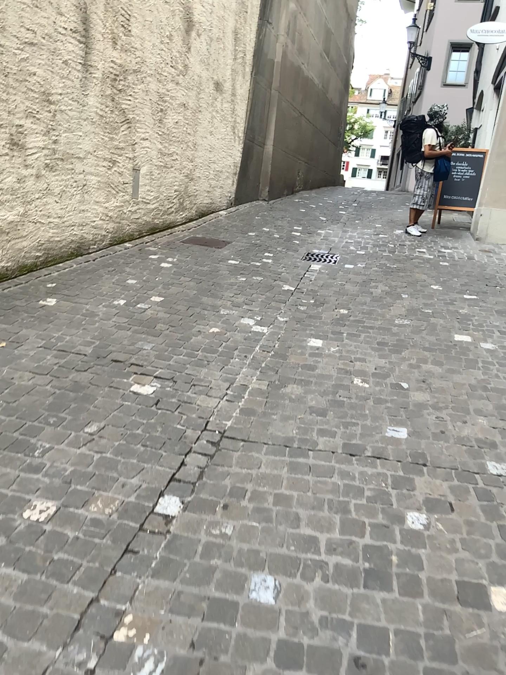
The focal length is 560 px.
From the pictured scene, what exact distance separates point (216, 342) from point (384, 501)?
5.55ft

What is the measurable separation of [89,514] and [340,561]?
0.87 meters

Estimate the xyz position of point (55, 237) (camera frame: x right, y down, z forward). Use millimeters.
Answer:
(-1613, -761, 4621)

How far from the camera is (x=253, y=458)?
239 centimetres

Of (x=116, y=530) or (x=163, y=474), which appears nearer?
(x=116, y=530)

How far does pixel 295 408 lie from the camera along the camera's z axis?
2.85m

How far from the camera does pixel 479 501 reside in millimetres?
2176

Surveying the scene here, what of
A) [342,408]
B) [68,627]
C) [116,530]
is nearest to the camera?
[68,627]

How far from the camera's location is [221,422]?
8.78 feet

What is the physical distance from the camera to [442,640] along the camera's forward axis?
5.17 feet

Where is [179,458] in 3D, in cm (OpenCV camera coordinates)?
(-30, 54, 235)

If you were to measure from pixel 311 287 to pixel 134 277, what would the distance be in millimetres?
1504

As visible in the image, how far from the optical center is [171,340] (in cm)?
352

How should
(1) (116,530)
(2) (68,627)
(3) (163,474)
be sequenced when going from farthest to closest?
1. (3) (163,474)
2. (1) (116,530)
3. (2) (68,627)

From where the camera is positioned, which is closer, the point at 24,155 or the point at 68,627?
the point at 68,627

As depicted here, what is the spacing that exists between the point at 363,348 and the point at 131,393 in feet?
5.17

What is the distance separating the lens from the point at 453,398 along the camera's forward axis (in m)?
3.03

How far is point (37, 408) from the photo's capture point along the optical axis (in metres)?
2.58

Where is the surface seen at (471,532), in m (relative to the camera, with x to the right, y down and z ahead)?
(0.78, 0.72, 2.00)

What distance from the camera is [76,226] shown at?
4.87 metres

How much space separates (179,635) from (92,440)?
1.04m

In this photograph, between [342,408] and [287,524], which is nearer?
[287,524]

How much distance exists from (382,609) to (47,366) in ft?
6.81
